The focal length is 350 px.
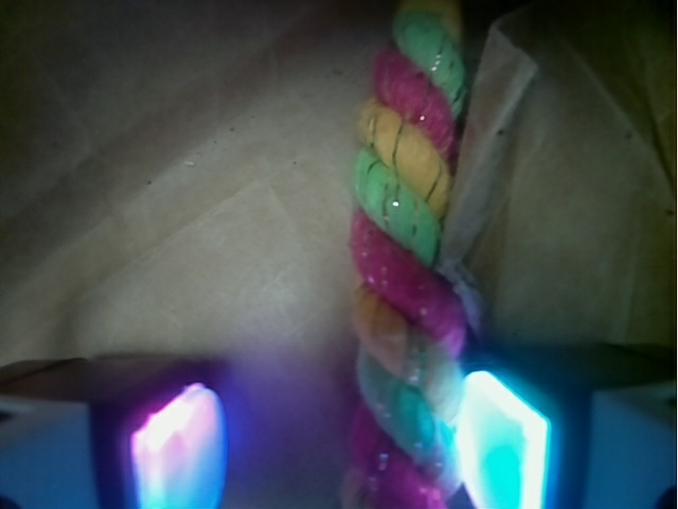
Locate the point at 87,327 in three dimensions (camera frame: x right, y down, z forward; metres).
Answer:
(-0.044, 0.013, 0.063)

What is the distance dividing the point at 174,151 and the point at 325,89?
30 mm

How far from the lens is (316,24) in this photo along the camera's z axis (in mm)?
65

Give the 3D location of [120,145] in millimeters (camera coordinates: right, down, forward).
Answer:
(-37, -21, 63)

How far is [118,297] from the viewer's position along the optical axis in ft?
0.206

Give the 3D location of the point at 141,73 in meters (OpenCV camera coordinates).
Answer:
(-0.033, -0.034, 0.061)

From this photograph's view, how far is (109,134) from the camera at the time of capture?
62mm

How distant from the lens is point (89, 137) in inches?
2.44

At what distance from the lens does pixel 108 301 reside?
0.063 metres

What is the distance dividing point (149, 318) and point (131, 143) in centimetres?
3.2

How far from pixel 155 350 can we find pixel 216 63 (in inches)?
2.11

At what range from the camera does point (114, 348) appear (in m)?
0.062

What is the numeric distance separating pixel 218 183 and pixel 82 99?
0.099ft

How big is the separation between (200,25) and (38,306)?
0.061 metres

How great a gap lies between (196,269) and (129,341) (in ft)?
0.059

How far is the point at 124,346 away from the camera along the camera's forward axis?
6.2 centimetres

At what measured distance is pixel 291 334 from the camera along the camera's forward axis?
6.1 cm

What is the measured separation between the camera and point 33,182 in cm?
6.3
